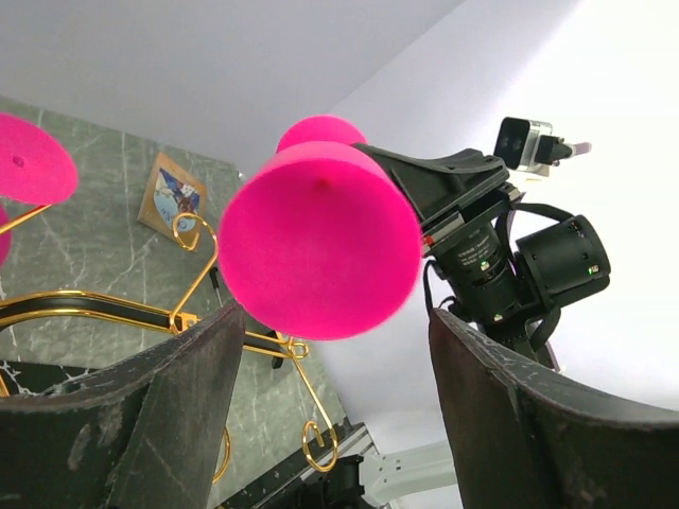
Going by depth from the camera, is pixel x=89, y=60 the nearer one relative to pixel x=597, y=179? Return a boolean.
True
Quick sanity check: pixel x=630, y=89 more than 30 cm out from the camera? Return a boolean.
True
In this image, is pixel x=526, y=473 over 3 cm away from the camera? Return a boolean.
True
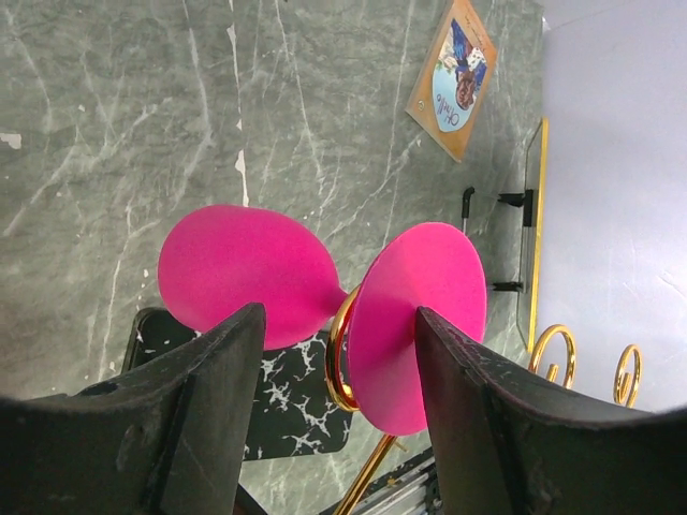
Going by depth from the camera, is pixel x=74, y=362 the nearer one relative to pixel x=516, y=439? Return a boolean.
False
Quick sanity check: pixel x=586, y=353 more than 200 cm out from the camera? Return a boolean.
False
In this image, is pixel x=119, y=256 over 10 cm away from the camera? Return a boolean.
True
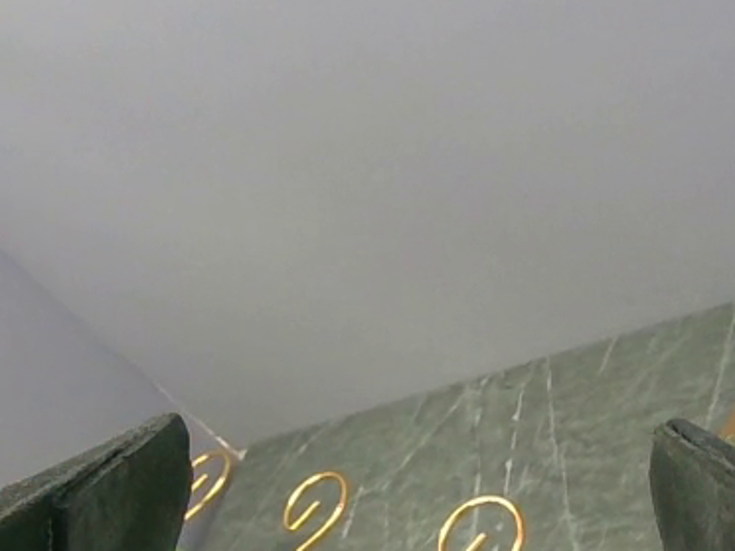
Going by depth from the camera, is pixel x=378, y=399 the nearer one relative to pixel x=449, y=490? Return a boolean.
False
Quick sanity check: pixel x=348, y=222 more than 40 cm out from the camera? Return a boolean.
True
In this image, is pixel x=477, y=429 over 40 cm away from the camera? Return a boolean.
True
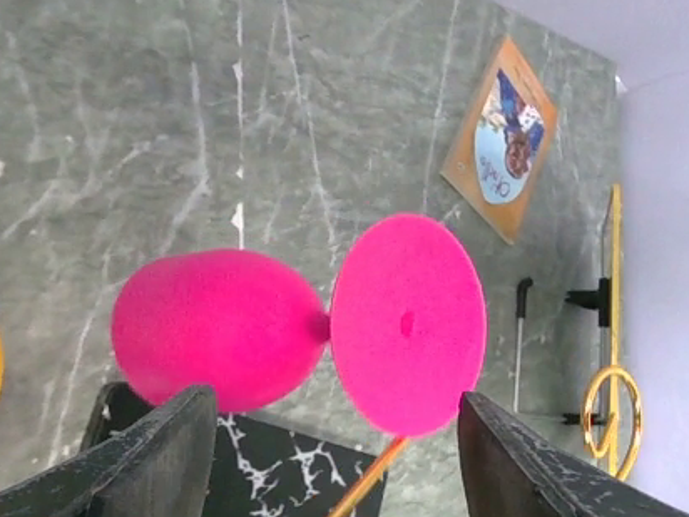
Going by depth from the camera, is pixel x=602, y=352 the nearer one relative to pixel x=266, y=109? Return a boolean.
False
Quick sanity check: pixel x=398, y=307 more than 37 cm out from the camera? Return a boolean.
False
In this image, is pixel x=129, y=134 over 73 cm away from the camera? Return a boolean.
False
